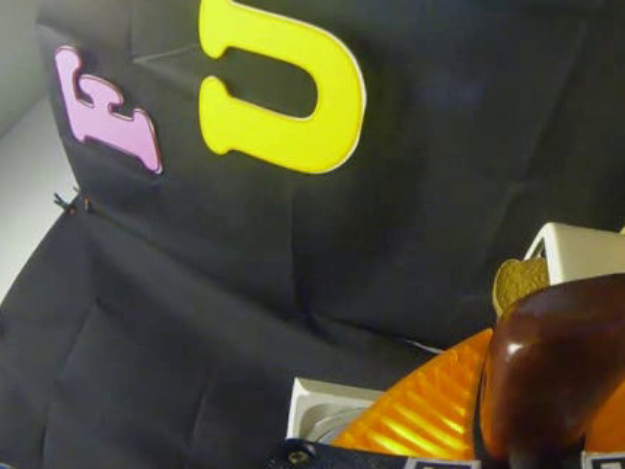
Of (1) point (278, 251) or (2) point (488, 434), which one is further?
(1) point (278, 251)

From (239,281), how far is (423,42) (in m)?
0.676

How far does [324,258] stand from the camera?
85.7 cm

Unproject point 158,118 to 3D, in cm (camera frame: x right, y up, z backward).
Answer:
(-30.5, 21.3, -82.4)

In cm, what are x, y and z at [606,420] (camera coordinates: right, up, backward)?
(5.9, -5.3, -8.5)

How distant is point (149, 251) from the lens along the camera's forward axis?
1.044m

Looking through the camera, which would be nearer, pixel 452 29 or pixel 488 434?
pixel 488 434

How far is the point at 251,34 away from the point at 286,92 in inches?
4.30

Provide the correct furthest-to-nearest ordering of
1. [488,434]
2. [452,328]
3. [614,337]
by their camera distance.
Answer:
[452,328] → [488,434] → [614,337]

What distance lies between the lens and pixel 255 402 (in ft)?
3.700

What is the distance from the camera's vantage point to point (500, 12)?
434mm

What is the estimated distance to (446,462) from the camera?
79 mm

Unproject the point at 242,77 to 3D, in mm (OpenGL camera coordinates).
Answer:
(-120, 253, -674)

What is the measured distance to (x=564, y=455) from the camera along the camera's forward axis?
0.082 meters

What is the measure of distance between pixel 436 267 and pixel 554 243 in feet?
1.116

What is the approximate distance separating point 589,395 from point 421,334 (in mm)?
875

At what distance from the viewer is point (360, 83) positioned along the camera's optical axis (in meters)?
0.588

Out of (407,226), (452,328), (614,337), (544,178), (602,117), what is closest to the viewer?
(614,337)

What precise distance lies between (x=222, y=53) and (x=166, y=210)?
1.423 ft

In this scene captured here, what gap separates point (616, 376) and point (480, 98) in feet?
1.751

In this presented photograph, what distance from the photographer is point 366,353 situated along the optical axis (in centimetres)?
96.5

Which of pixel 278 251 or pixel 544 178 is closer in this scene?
pixel 544 178

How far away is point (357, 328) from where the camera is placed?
0.991 m
